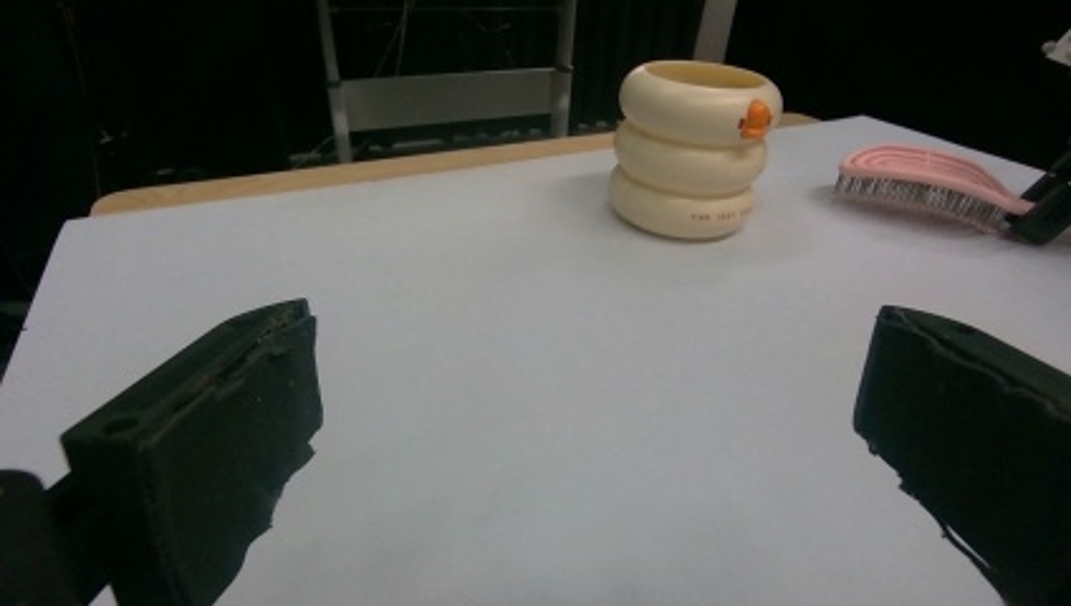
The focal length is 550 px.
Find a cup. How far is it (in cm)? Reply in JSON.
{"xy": [700, 150], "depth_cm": 33.6}
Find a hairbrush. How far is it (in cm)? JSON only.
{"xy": [925, 185], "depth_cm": 41.4}
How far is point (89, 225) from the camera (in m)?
0.349
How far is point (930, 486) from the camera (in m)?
0.076
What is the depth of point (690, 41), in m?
2.310
